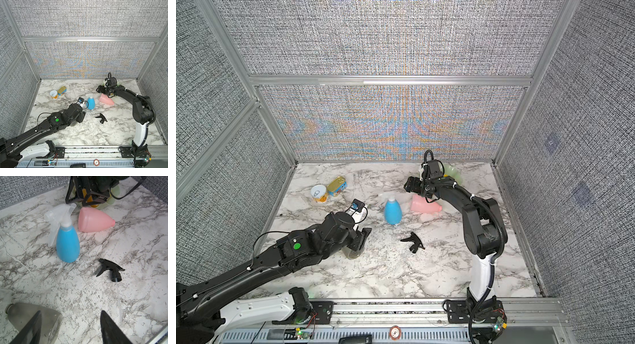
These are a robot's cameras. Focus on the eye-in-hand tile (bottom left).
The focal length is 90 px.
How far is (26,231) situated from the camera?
0.35 meters

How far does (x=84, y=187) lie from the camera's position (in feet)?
0.81

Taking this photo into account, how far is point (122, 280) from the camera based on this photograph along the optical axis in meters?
0.34

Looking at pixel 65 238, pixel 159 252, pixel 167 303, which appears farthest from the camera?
pixel 159 252

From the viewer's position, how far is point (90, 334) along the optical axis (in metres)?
0.27

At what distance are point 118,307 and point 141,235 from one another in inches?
11.43

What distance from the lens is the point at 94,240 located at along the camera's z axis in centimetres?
38.6

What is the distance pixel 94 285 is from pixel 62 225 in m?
0.21

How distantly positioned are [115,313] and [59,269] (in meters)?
0.22

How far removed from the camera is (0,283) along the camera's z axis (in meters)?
0.27

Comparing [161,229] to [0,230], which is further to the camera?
[161,229]

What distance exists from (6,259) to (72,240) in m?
0.26

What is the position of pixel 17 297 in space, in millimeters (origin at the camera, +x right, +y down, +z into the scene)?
(-210, 111, 265)

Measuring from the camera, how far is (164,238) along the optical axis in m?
0.44

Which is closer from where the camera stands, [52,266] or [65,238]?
[65,238]

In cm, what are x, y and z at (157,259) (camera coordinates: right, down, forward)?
(26.8, 0.0, 39.5)

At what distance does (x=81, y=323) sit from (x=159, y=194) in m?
0.67

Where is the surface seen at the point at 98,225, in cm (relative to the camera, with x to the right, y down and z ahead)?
(5.4, -12.2, 37.4)

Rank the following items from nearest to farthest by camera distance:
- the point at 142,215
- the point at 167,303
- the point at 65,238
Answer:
1. the point at 65,238
2. the point at 167,303
3. the point at 142,215

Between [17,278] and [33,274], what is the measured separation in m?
0.06

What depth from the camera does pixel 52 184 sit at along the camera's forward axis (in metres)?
0.49

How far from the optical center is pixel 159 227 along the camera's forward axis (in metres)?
0.46

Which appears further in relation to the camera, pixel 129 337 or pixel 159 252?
pixel 159 252
